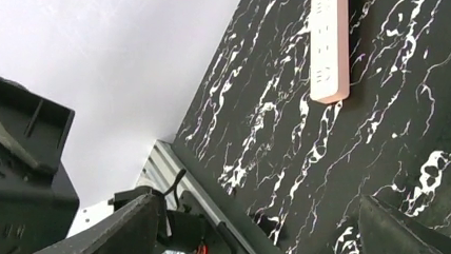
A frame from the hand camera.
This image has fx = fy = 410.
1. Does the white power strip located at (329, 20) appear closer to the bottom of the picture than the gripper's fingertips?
No.
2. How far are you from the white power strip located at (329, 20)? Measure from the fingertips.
17.0 in.
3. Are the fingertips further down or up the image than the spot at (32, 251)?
Up.
